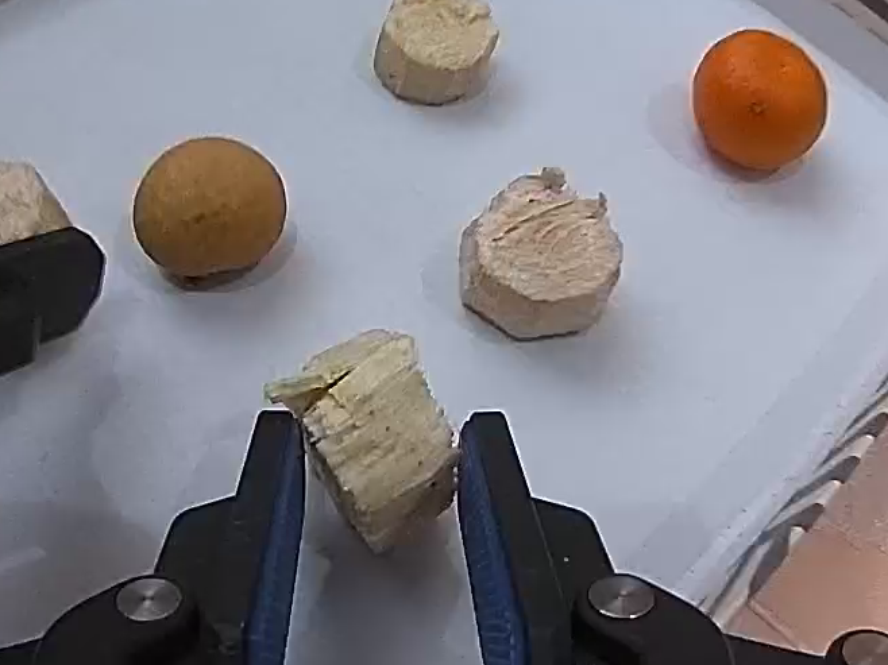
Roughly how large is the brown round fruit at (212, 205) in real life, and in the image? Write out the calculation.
Physical size ≈ 2.8 cm
Endpoints: (134, 220), (284, 192)
Size in pixels = sqrt((284 - 134)^2 + (220 - 192)^2) = 153 px
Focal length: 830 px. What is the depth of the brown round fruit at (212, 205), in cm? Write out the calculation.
Depth = focal length * physical size / size in pixels = 830 * 2.8 / 153 = 15.2 cm
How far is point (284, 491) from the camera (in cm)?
10.2
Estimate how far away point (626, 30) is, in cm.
20.8
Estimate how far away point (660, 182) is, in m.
0.18
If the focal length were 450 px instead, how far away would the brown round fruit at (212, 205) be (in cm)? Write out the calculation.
Depth = focal length * physical size / size in pixels = 450 * 2.8 / 153 = 8.2 cm
